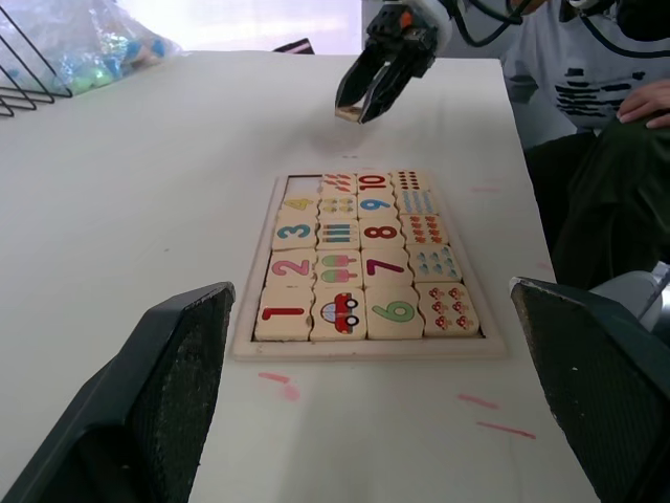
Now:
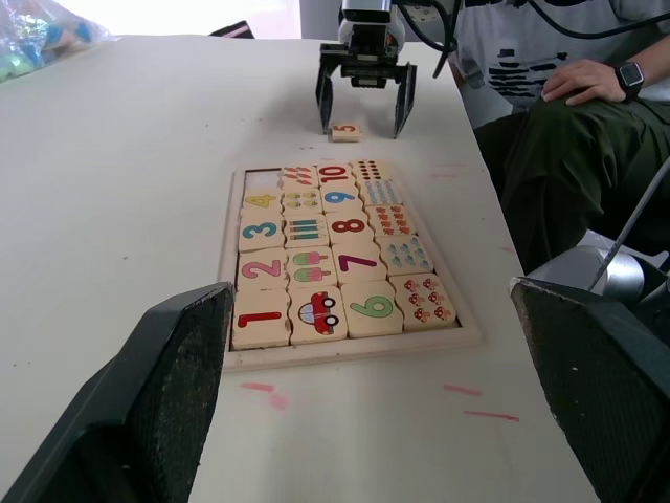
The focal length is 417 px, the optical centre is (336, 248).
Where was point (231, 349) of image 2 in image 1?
[253, 339]
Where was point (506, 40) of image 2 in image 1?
[574, 59]
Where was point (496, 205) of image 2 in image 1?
[537, 221]
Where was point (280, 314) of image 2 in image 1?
[302, 311]
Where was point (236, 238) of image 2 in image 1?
[270, 237]
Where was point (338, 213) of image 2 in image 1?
[372, 219]
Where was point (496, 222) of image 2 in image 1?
[535, 238]
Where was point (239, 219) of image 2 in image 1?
[276, 220]
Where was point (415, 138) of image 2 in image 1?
[460, 152]
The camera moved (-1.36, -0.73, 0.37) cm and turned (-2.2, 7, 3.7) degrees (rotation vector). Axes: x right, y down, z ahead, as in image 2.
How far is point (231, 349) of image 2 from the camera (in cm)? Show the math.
Same point in image 1: (253, 339)
Lens distortion: small
With the camera's turn undone = (253, 339) rotated by (2.2, -7, -3.7) degrees = (205, 332)
Disparity in x = 205 - 231 = -26 px
Pixels from centre = 205 - 336 = -131 px
Depth = (focal length * move right - pixels from centre * move ahead) / disparity = (417 * (-1.36) - (-131) * 0.37) / (-26) = (-567.12 - (-48.47)) / (-26) = -518.65 / (-26) = 19.9 cm
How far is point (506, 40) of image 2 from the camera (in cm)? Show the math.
Same point in image 1: (574, 59)
Lens distortion: small
With the camera's turn undone = (574, 59) rotated by (2.2, -7, -3.7) degrees = (502, 38)
Disparity in x = 502 - 506 = -4 px, too small to triangulate
Depth: about 91.6 cm
